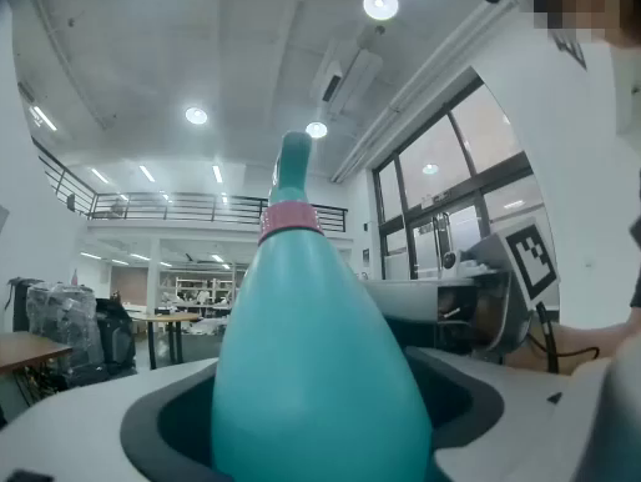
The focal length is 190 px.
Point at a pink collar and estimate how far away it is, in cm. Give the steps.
Position in the image: (289, 219)
Edge pixels: (262, 222), (316, 215)
Apparent size = sqrt((316 - 262)^2 + (222 - 215)^2) = 54 px
Actual size ≈ 2.9 cm
Depth = focal length * actual size / apparent size = 190 * 2.9 / 54 = 10.2 cm
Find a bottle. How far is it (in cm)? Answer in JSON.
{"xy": [313, 408], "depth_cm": 4.4}
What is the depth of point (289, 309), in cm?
6.1
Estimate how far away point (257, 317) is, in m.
0.060
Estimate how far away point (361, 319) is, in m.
0.062
